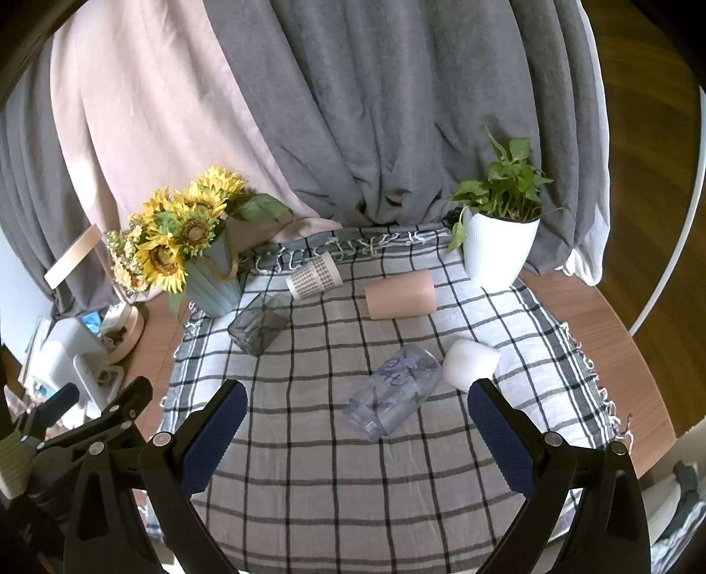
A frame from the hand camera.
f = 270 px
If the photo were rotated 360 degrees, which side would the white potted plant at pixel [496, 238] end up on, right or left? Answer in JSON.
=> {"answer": "right"}
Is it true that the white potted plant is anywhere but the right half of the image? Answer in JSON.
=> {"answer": "no"}
